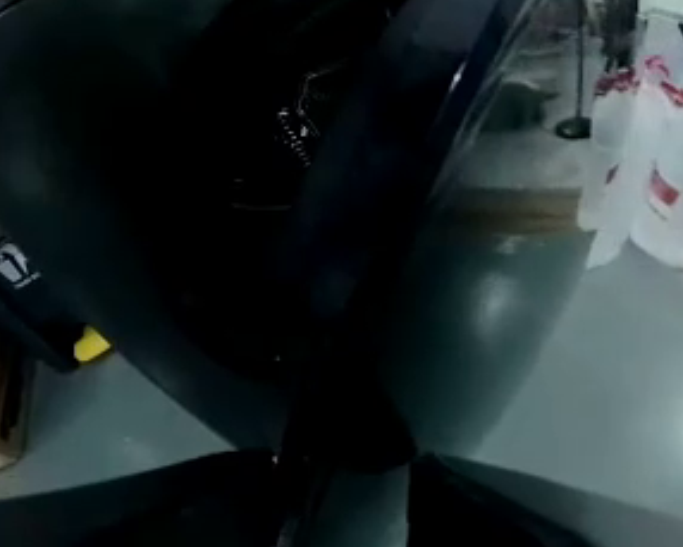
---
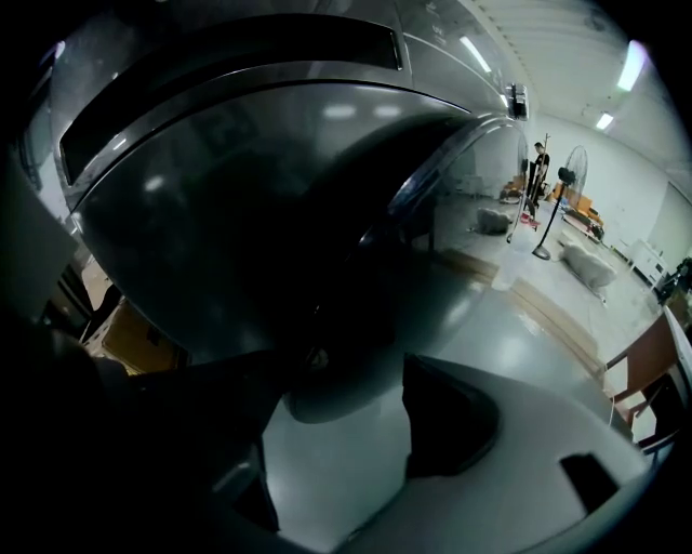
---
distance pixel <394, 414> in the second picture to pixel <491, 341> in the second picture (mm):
564
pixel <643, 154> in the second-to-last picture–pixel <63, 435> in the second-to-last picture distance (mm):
1489
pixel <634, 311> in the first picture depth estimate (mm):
736
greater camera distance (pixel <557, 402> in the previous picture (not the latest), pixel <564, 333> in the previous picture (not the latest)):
pixel <564, 333> in the previous picture (not the latest)
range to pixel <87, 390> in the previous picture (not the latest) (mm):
791
